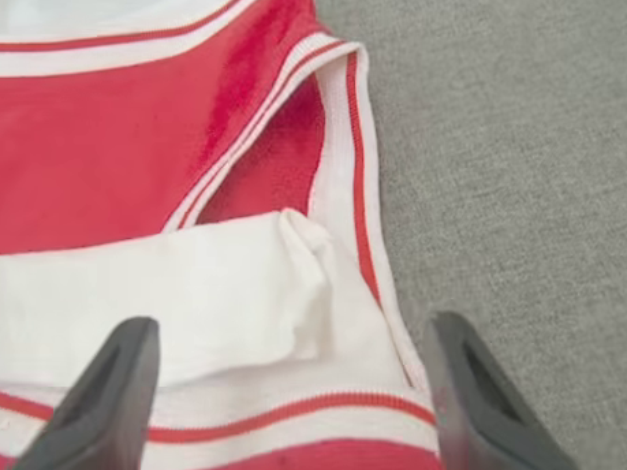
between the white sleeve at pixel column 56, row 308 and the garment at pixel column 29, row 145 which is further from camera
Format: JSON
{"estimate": "garment"}
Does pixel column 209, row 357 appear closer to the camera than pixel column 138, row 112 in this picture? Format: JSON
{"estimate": true}
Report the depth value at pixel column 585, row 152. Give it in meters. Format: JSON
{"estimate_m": 0.19}
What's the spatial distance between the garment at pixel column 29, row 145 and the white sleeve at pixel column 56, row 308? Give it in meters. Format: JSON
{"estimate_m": 0.09}
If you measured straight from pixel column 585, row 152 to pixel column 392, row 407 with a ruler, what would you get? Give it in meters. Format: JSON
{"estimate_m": 0.10}
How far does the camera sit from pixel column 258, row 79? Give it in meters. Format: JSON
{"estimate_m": 0.22}
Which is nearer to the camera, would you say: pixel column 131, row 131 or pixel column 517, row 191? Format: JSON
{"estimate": "pixel column 517, row 191"}
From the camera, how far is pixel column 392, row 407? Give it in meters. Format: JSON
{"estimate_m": 0.14}
